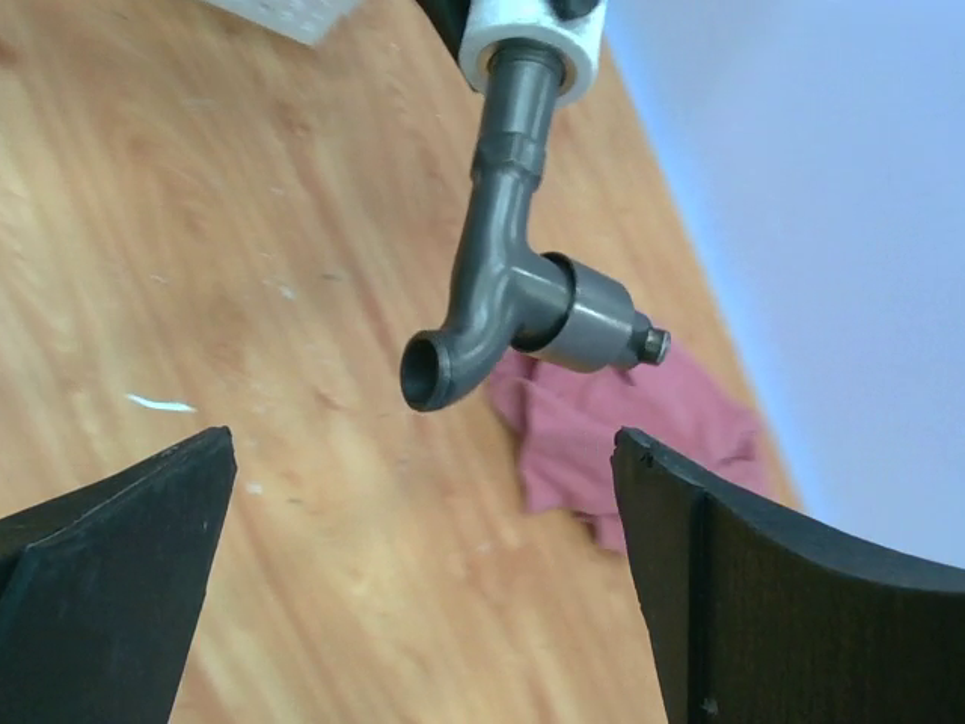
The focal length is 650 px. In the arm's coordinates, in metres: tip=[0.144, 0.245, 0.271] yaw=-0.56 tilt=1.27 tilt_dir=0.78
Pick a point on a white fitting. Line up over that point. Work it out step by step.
White fitting: at (567, 36)
Going straight down, the gripper lands at: (158, 518)
Gap right in the picture: about 0.018 m
Gap up in the picture: about 0.100 m
Picture right, in the arm's axes = (cos(yaw), sin(yaw)) = (cos(-0.56), sin(-0.56)) = (0.847, -0.531)
Picture up, in the arm's axes = (-sin(yaw), cos(yaw)) = (0.531, 0.847)
Move = gap right * picture right + gap up * picture up = 0.018 * (0.847, -0.531) + 0.100 * (0.531, 0.847) = (0.068, 0.075) m
Goal = tip + move = (0.144, 0.245) + (0.068, 0.075) = (0.212, 0.320) m
Length of the move = sqrt(0.068^2 + 0.075^2) = 0.101 m
Lined up to begin with (within 0.02 m)? 0.101 >= 0.02, so no
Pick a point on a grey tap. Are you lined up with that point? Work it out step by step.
Grey tap: at (536, 302)
Going straight down, the gripper lands at: (158, 518)
Gap right in the picture: about 0.026 m
Gap up in the picture: about 0.038 m
Picture right, in the arm's axes = (cos(yaw), sin(yaw)) = (cos(-0.56), sin(-0.56)) = (0.847, -0.531)
Picture up, in the arm's axes = (-sin(yaw), cos(yaw)) = (0.531, 0.847)
Move = gap right * picture right + gap up * picture up = 0.026 * (0.847, -0.531) + 0.038 * (0.531, 0.847) = (0.042, 0.018) m
Goal = tip + move = (0.144, 0.245) + (0.042, 0.018) = (0.186, 0.263) m
Length of the move = sqrt(0.042^2 + 0.018^2) = 0.046 m
Lined up (within 0.02 m)? 0.046 >= 0.02, so no
